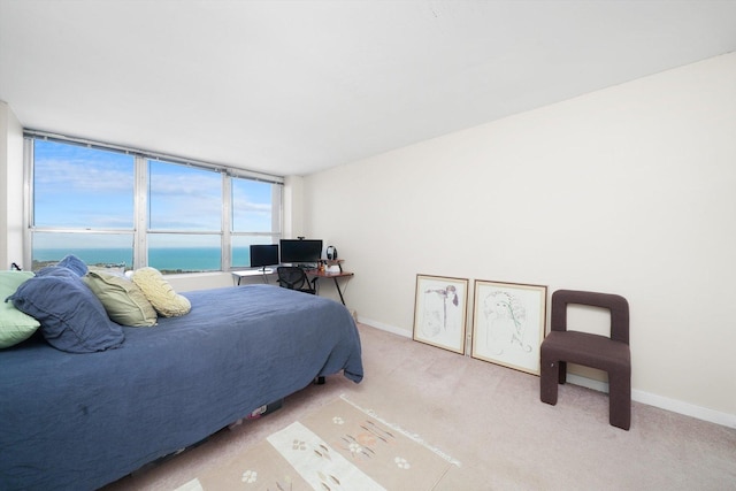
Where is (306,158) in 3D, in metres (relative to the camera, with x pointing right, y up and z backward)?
(-0.94, 1.33, -4.12)

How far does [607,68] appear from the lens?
1977 mm

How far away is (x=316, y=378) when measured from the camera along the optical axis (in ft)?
7.63

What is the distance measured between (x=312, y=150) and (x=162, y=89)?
179cm

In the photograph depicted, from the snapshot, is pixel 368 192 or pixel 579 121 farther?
pixel 368 192

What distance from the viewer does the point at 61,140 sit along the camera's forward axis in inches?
123

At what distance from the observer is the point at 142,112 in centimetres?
262

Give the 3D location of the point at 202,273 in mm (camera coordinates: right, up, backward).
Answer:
(-2627, -439, -4316)

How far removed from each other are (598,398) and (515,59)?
2659mm

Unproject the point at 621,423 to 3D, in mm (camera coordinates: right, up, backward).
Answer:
(1684, -1184, -1801)

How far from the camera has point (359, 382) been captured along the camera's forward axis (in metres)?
2.30

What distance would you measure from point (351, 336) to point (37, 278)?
6.13 feet

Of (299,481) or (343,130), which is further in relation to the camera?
(343,130)

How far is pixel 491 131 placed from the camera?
9.39 ft

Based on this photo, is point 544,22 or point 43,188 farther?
point 43,188

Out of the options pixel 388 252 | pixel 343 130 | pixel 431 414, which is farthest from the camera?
pixel 388 252

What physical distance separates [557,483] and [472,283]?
1.84 meters

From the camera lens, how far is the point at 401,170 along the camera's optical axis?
3670mm

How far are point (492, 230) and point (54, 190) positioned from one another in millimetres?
5108

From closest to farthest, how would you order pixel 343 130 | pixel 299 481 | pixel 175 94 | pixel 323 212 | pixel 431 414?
1. pixel 299 481
2. pixel 431 414
3. pixel 175 94
4. pixel 343 130
5. pixel 323 212

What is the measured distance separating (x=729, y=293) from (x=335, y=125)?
11.3 feet

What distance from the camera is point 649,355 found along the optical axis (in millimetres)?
2090

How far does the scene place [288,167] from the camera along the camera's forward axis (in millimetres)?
4617
